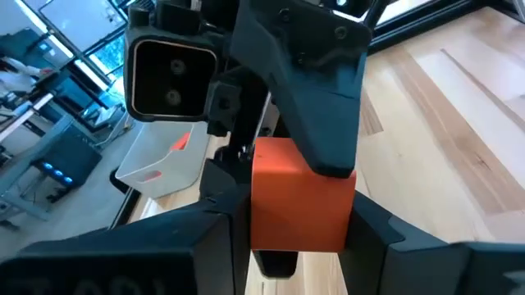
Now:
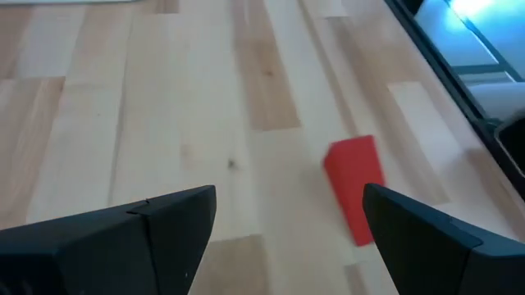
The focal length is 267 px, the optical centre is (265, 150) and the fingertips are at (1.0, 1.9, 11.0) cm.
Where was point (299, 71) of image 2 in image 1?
[511, 154]
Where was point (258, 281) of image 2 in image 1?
out of view
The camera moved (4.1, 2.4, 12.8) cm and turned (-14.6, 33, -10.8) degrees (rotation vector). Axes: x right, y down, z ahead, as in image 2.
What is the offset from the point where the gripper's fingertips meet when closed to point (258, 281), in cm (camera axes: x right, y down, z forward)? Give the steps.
Same point in image 1: out of view, so can't triangulate
Depth ≈ 15.2 cm
Right of the camera = (x - centre x) × depth / focal length = (258 - 265) × 15.2 / 267 = -0.4 cm
Down from the camera = (y - centre y) × depth / focal length = (281 - 150) × 15.2 / 267 = 7.5 cm
From the fingertips = (right, down, depth) - fingertips = (-0.4, 7.5, 15.2) - (1.0, 1.9, 11.0) = (-1.4, 5.6, 4.2) cm
Between the fingers? no
